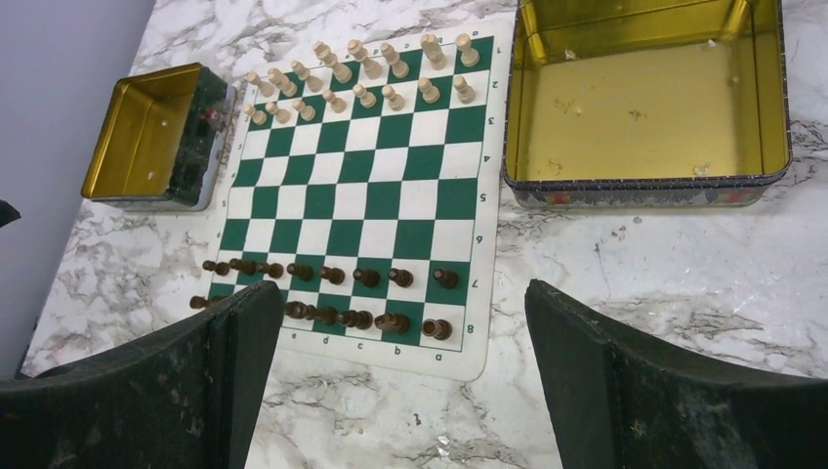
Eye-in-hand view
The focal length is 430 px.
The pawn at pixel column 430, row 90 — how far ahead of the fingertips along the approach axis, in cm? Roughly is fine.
Roughly 29 cm
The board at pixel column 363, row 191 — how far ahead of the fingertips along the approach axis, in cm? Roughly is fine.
Roughly 22 cm
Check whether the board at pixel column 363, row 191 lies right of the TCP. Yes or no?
No
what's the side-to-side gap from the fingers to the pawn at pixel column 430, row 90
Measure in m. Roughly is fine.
Right 0.02 m
